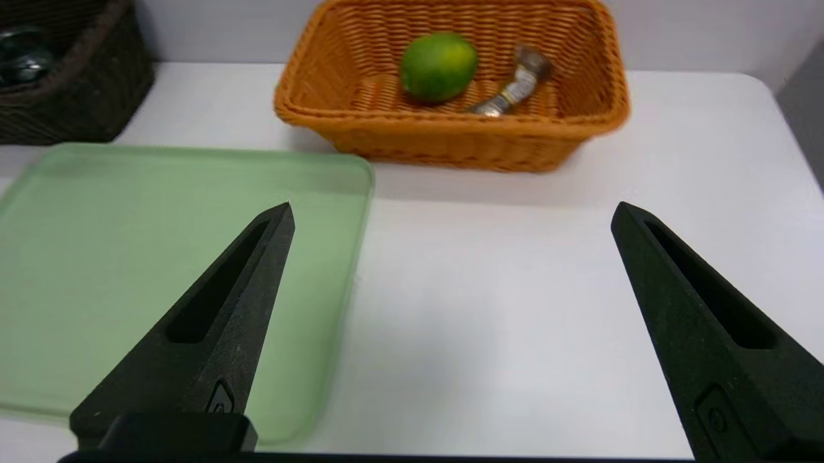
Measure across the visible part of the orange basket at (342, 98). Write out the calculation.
True size ≈ 29.4 cm
Edges: (278, 85), (626, 85)
Apparent size = 626 − 278 = 348 px
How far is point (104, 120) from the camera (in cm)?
44.9
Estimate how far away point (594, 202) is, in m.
0.383
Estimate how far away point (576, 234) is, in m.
0.365
